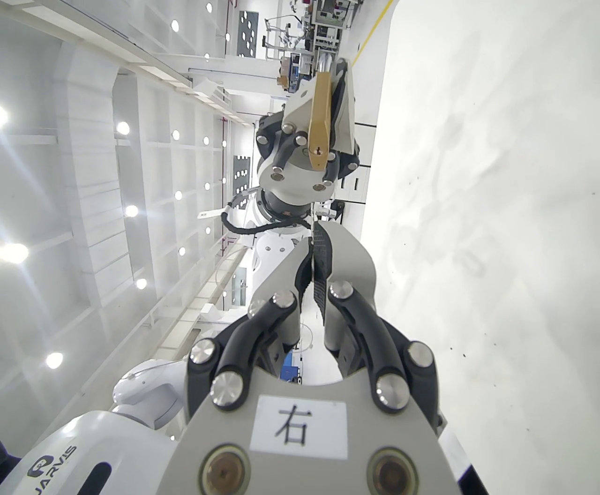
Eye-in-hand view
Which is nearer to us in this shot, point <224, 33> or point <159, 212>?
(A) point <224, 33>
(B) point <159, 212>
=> B
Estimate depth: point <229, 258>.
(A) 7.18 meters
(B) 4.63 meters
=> A
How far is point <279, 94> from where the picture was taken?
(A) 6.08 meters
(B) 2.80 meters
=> A
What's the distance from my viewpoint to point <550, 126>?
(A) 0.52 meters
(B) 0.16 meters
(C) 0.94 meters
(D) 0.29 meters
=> B
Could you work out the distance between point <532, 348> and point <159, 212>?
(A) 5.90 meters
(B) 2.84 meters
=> A
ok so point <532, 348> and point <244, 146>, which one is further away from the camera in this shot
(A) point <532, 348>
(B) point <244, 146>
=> B
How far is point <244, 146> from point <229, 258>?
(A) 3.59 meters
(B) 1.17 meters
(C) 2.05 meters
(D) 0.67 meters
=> A
